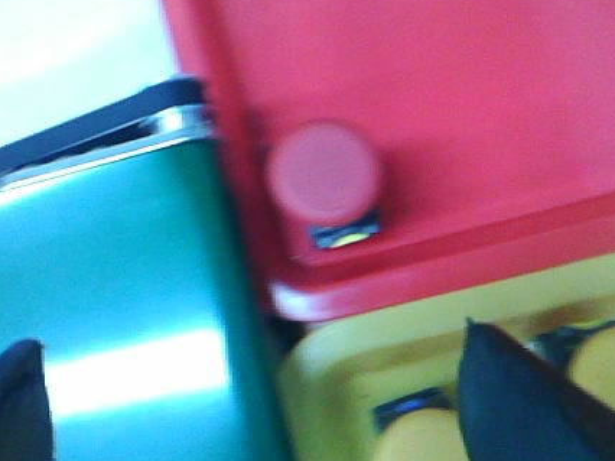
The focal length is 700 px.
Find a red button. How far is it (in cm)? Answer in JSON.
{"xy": [325, 166], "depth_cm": 22.9}
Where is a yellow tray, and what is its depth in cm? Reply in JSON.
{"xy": [360, 362], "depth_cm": 27.3}
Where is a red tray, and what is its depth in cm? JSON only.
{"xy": [504, 20], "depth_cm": 30.8}
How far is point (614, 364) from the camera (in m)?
0.208
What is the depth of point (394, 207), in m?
0.299
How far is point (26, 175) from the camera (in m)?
0.252
